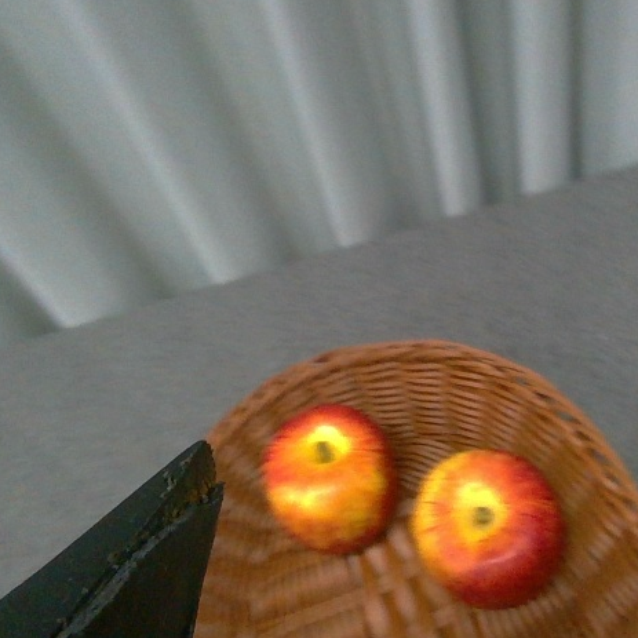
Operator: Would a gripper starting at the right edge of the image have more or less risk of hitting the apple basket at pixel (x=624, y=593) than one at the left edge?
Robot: more
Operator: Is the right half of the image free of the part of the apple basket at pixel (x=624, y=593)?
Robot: no
